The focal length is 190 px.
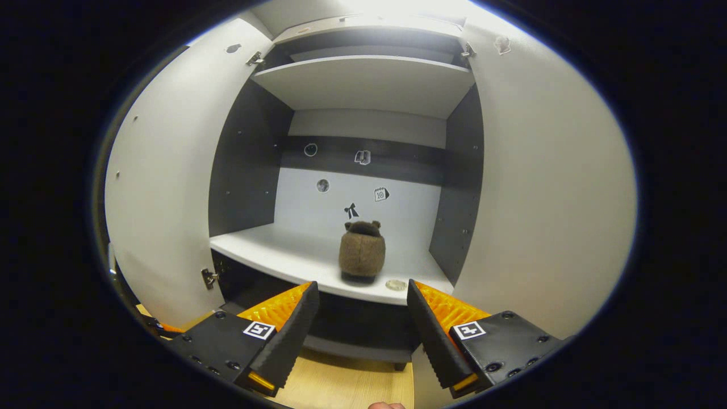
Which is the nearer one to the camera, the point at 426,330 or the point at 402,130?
the point at 426,330

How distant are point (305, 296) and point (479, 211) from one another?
0.219m

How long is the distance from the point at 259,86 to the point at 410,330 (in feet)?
2.646

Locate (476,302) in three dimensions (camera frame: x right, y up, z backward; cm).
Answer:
(12.6, -12.0, -15.0)

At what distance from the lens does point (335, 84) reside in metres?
0.334

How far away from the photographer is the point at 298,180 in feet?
1.714

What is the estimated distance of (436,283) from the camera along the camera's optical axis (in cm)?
27.9

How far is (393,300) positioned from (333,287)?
0.088m

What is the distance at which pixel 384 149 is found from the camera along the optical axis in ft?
1.598

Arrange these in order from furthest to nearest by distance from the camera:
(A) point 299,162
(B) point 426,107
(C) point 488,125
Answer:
(A) point 299,162 → (B) point 426,107 → (C) point 488,125

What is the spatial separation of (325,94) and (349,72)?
0.439ft

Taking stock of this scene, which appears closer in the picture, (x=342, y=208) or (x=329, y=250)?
(x=329, y=250)

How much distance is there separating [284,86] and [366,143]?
11.96 inches

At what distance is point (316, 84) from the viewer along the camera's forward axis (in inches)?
13.23

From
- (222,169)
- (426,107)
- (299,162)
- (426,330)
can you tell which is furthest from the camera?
(299,162)

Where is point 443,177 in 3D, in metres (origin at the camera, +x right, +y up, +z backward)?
(0.219, 0.098, -0.462)

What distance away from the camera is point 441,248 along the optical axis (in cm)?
39.1

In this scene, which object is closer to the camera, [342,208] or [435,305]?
[435,305]

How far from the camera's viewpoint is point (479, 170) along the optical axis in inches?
9.62

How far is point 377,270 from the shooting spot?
0.247 meters

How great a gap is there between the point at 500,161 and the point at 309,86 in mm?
452

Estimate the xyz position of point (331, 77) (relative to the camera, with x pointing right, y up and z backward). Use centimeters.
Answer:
(-7.5, 33.5, -30.0)

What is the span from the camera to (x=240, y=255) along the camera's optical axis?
0.259 meters
